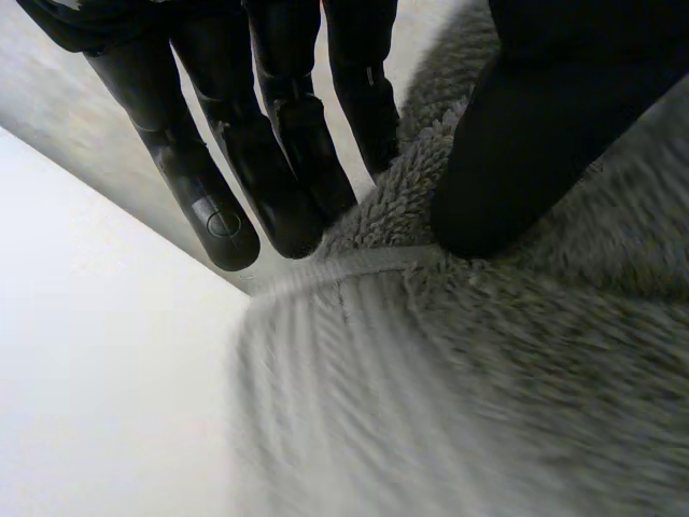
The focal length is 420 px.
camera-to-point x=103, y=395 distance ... 16.1 inches
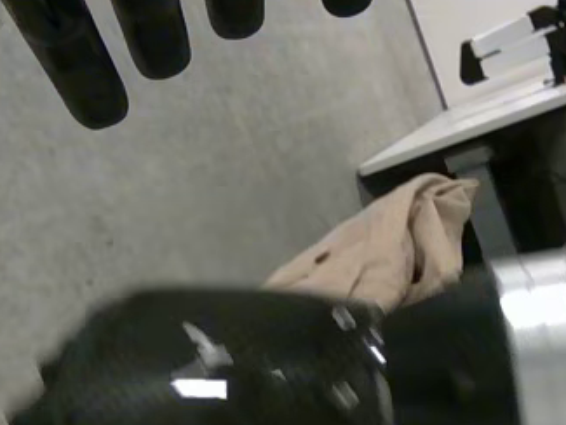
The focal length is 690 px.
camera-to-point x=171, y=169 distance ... 45.1 inches
